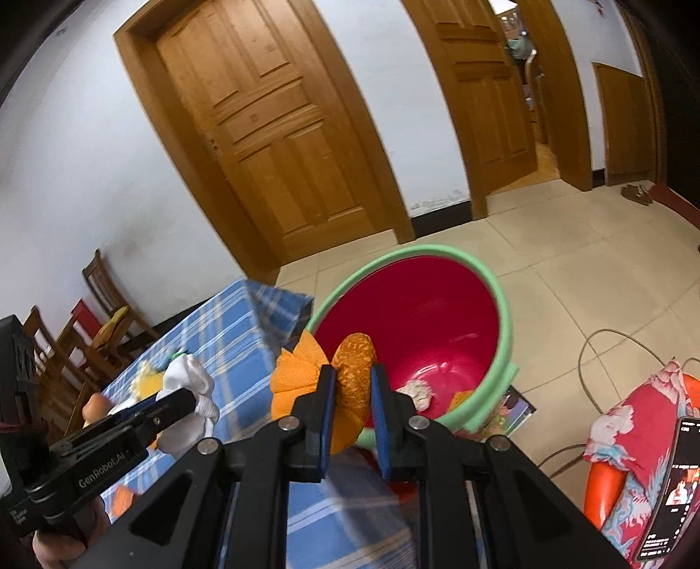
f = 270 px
Prompt: What distance is there between the orange wrapper at pixel <352, 381> and pixel <258, 336> in millimeters? Answer in a sentence.
Response: I get 252 mm.

Prompt: What distance is there between pixel <172, 270> and pixel <392, 135> in millimeters? Answer in a sentence.
Response: I get 1515 mm.

Prompt: What distance is there between pixel <282, 260> and pixel <407, 188> in millimeters? Answer in a sentence.
Response: I get 939 mm.

Prompt: What distance is there between pixel <406, 118> and pixel <306, 243> in millimeters? Answer in a sentence.
Response: I get 963 mm.

Prompt: Checking: how far is the orange wrapper at pixel <352, 381> from my camera right now in millimeters? Answer in a sentence.
Response: The depth is 118 mm.

Prompt: How much larger is the depth of pixel <407, 188> than that of pixel <406, 118> in millimeters? Tell me briefly.
Response: About 232 mm.

Prompt: Need to know how much deeper pixel <306, 243> is than pixel <258, 336>. Measure in millimeters. Answer in a sentence.
Response: It's 1308 mm deeper.

